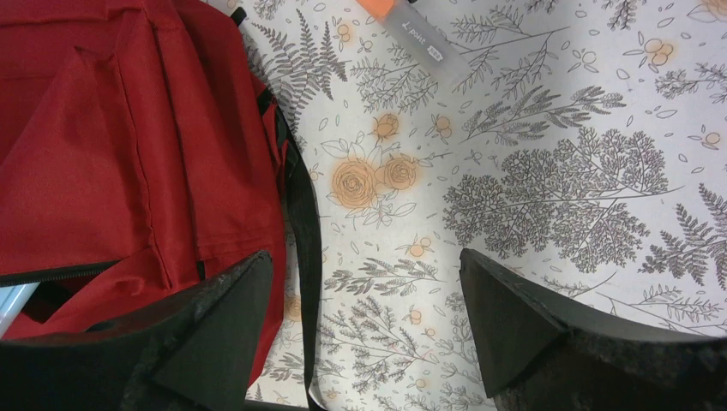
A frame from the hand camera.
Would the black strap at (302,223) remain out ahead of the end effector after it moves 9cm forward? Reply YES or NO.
YES
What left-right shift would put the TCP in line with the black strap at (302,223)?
5.8cm to the left, roughly.
